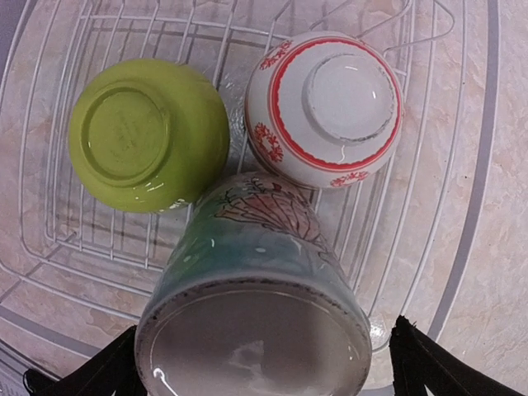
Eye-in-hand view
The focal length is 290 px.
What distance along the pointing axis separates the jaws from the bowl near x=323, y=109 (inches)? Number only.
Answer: 3
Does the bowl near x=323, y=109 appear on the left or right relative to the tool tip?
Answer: right
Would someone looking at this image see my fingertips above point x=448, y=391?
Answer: yes
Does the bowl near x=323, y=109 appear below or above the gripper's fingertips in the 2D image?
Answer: above
